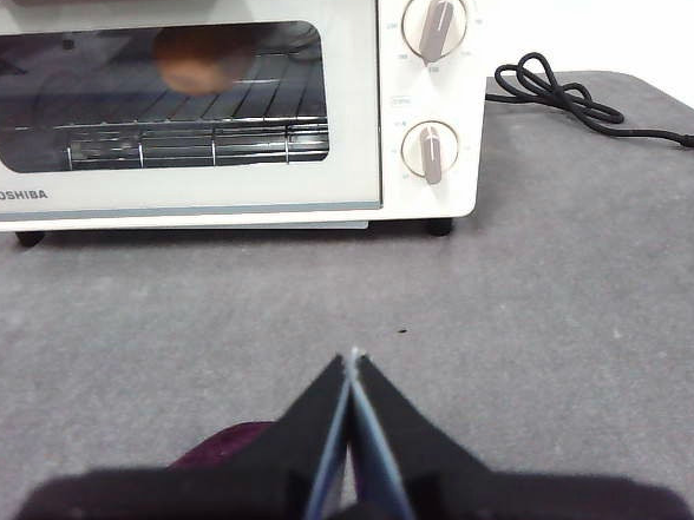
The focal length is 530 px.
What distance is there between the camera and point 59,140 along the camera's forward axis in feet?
1.162

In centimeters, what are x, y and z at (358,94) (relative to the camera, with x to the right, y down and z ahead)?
(0.7, -10.3, 33.1)

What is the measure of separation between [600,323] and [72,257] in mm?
367

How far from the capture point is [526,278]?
0.357m

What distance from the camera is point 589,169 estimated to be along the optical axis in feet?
1.625

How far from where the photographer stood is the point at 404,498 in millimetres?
74

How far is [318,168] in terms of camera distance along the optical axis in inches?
14.16

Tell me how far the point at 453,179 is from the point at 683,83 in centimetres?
62.6

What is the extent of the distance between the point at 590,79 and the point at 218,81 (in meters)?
0.589

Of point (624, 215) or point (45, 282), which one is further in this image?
point (624, 215)

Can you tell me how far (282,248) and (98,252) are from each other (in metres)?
0.138

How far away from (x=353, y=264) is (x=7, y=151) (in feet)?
0.792

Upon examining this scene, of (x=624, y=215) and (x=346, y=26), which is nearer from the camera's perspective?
(x=346, y=26)

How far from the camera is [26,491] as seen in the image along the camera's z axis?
23.9 centimetres

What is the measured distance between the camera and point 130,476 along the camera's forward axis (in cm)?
5.7

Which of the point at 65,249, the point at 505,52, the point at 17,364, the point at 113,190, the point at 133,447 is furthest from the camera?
the point at 505,52

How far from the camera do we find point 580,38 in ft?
2.433

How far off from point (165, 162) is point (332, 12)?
0.147 m

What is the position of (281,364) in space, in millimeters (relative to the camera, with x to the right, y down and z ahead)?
(-37, 59, 299)

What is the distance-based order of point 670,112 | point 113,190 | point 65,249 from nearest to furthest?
point 113,190
point 65,249
point 670,112

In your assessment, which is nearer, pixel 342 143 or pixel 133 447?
pixel 133 447

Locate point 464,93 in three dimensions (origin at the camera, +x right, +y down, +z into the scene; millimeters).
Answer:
(72, -102, 326)

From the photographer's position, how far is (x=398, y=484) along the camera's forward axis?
0.252 ft
